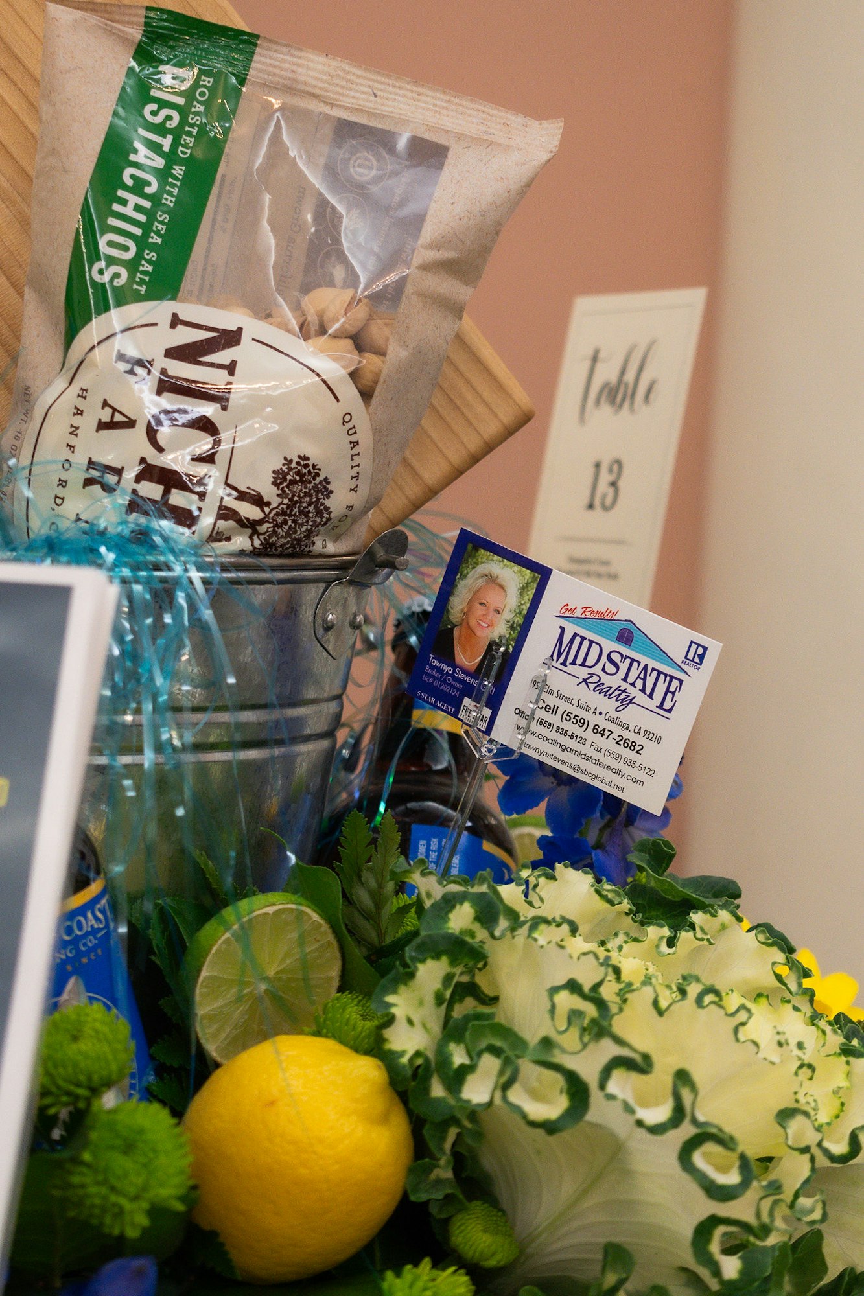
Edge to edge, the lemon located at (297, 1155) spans 6.9 centimetres.
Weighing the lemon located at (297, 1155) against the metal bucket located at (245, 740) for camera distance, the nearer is the lemon.
